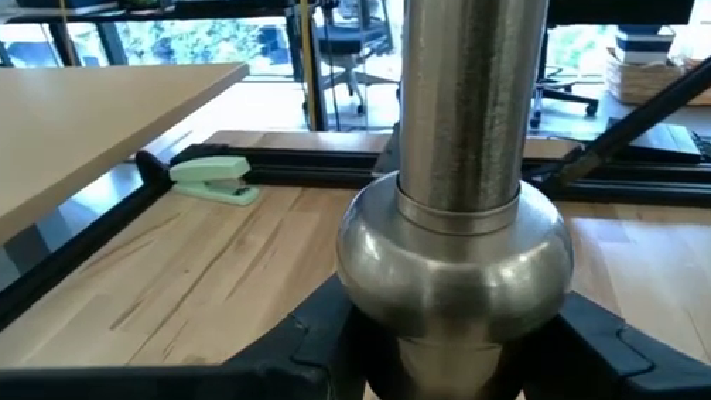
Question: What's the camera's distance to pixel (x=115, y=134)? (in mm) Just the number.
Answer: 655

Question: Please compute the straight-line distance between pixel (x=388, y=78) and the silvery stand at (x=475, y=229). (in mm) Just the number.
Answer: 2734

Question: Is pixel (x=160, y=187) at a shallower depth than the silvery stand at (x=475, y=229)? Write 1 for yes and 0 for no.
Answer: 0

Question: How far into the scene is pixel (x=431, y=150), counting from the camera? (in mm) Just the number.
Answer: 67

